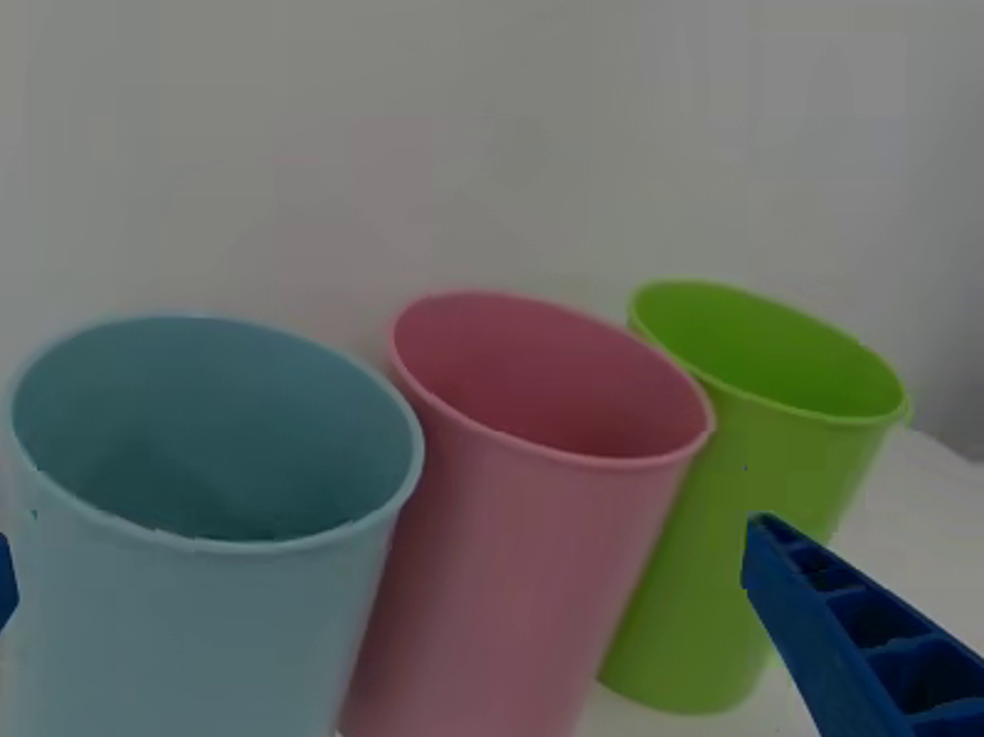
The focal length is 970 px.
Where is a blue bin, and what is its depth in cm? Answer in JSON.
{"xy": [196, 560], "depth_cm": 31.8}
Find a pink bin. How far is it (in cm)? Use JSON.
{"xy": [551, 467], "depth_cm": 41.6}
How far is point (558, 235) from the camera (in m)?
0.638
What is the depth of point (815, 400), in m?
0.628
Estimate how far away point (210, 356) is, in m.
0.450
